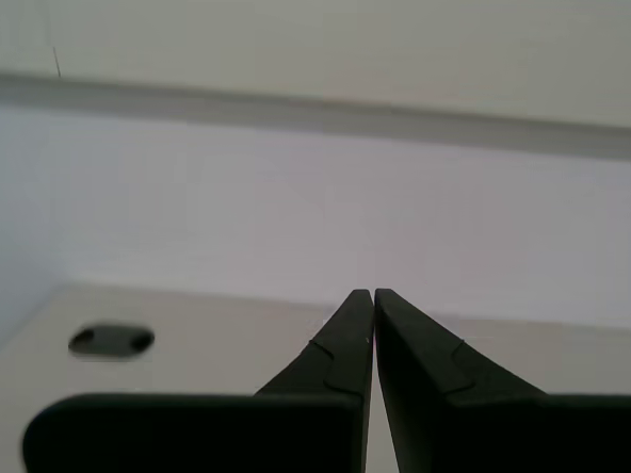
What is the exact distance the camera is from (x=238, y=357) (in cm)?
51.0

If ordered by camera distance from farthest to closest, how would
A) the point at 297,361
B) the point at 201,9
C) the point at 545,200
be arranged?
1. the point at 545,200
2. the point at 201,9
3. the point at 297,361

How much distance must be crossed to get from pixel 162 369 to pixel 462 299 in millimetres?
393

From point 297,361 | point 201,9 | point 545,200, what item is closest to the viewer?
point 297,361

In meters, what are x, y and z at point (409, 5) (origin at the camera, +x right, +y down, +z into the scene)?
(0.085, -0.208, 0.371)

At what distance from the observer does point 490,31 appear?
380 mm

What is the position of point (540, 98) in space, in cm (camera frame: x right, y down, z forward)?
(22.6, -13.9, 40.9)

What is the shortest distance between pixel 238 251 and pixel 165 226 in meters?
0.096

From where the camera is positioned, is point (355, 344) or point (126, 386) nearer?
point (355, 344)

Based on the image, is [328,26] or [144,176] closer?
[328,26]

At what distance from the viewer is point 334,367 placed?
6.4cm

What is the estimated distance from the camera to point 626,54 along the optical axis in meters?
0.383

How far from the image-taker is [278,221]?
20.75 inches

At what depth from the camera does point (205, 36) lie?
1.307 feet

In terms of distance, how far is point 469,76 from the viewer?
1.319 feet

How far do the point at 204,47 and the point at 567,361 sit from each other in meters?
0.565

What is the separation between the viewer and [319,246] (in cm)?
54.1

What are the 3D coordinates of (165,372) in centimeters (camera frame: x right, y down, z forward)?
(-17.1, 15.5, 48.1)

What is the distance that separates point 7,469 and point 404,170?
48.9 centimetres

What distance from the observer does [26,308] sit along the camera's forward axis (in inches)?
23.80

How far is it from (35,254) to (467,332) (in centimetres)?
59.0

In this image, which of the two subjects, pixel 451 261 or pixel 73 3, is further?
pixel 451 261

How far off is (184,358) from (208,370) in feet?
0.110
